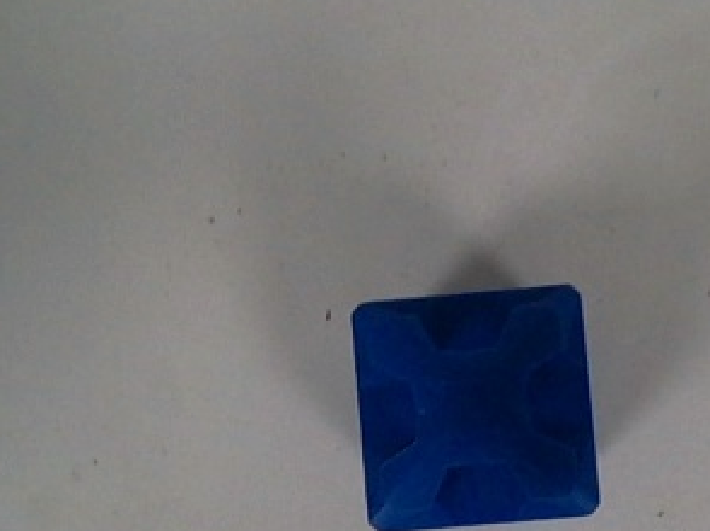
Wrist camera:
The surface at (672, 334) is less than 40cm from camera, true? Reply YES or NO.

YES.

